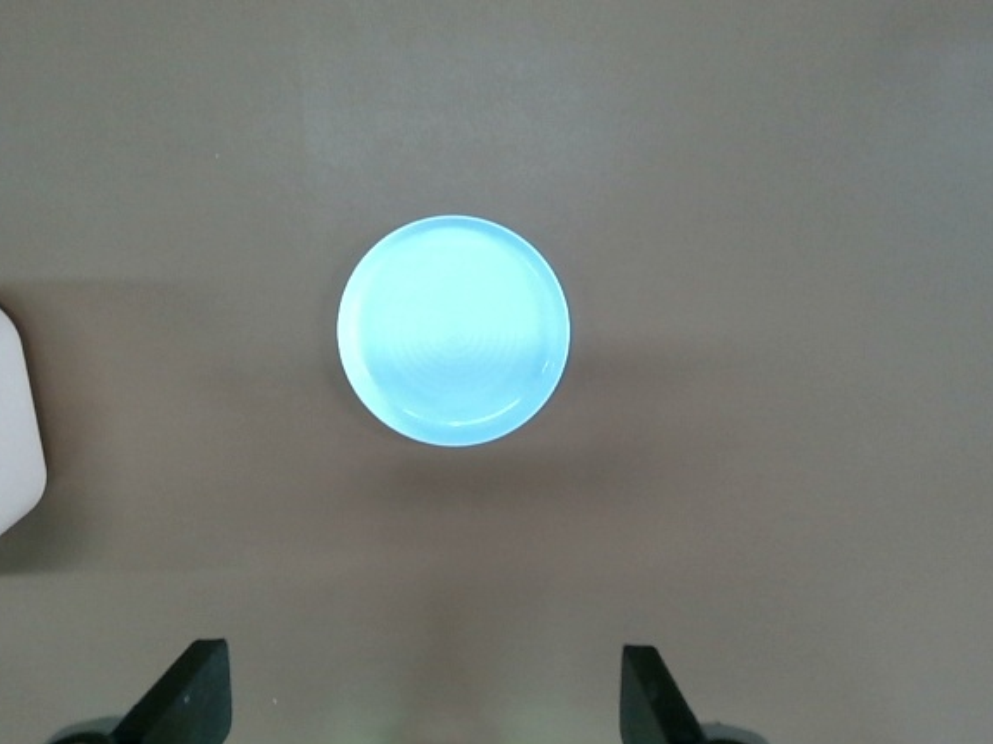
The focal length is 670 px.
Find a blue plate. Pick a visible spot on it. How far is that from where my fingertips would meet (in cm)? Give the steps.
Where the fingertips would meet: at (431, 660), depth ≈ 16.4 cm
Blue plate: at (455, 327), depth ≈ 54.4 cm
Ahead = object depth - fingertip depth = 54.4 - 16.4 = 38.0 cm
Right of the fingertips ≈ -0.6 cm
Down from the fingertips ≈ -13.3 cm
Distance = sqrt(ahead^2 + right^2 + down^2) = sqrt(38.0^2 + (-0.6)^2 + (-13.3)^2) = 40.3 cm
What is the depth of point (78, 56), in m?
0.487
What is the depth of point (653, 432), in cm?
57.7
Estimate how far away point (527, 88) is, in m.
0.499
